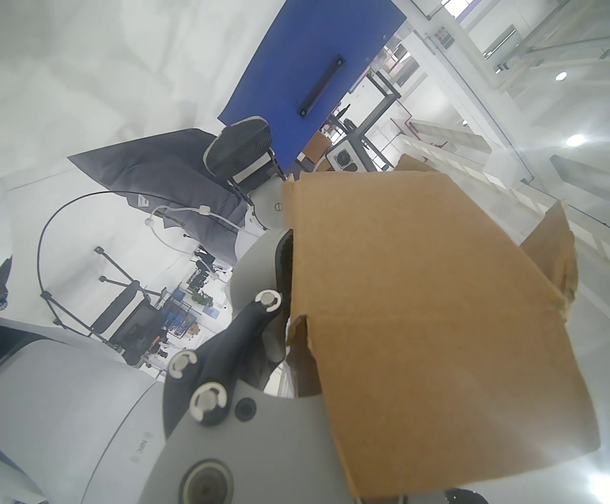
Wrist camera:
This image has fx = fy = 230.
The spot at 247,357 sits 2.9 inches from the camera.
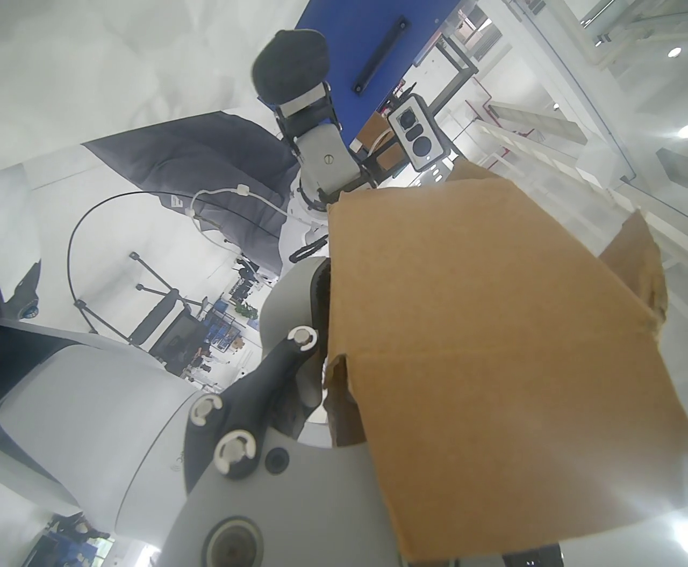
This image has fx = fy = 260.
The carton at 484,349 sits 2.7 inches from the camera.
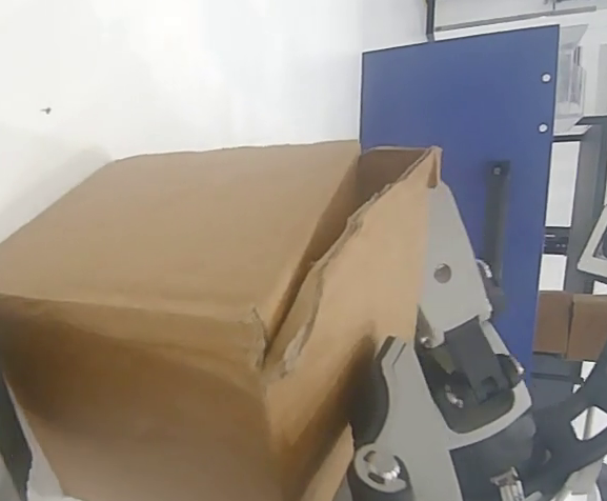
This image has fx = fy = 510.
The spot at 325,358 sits 4.2 inches from the camera.
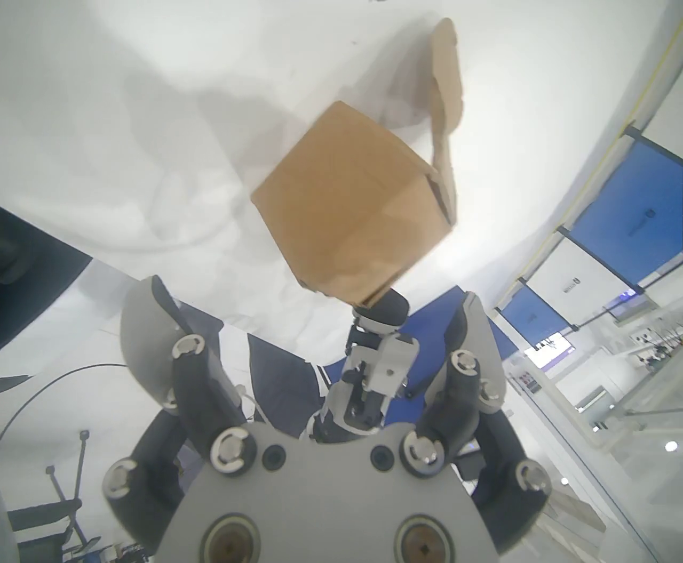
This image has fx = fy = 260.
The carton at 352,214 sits 4.9 inches from the camera.
